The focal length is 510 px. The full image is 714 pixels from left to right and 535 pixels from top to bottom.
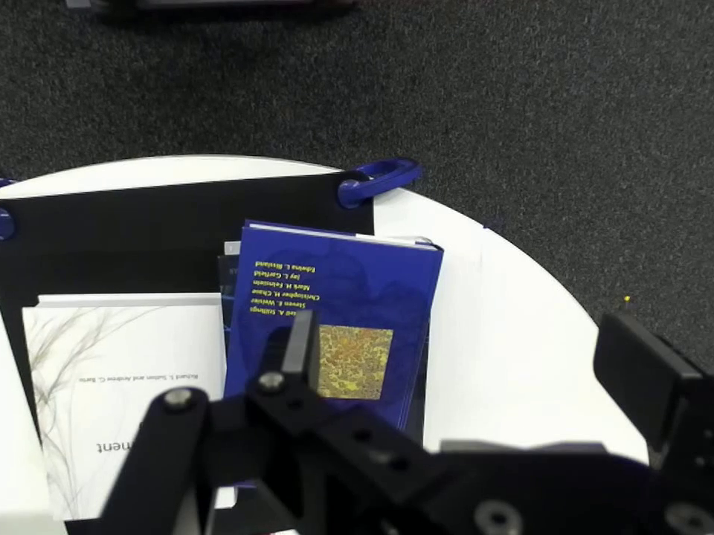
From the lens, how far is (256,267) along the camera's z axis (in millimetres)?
439

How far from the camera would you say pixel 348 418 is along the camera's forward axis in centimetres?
9.6

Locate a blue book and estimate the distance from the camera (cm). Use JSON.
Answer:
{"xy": [364, 290], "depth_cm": 46.4}

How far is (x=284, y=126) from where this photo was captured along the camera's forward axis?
1.181 metres

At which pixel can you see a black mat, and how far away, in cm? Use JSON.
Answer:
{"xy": [111, 244], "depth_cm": 49.2}

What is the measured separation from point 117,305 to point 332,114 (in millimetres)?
836

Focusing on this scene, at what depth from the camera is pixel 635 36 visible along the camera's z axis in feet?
4.171

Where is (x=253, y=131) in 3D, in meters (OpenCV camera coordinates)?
(-0.237, -0.313, 1.172)

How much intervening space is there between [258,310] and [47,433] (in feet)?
0.831

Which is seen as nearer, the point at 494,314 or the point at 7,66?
the point at 494,314

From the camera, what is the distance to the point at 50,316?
18.32 inches

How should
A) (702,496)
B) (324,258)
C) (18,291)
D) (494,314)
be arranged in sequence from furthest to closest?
(494,314) > (18,291) > (324,258) > (702,496)

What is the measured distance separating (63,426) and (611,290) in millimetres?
1414

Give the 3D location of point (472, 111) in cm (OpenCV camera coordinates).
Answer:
(28.4, -38.5, 125.0)

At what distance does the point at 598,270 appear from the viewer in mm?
1443

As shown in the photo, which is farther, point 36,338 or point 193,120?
point 193,120

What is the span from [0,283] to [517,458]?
54.1cm

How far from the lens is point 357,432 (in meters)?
0.093

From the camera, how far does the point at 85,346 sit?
480 mm
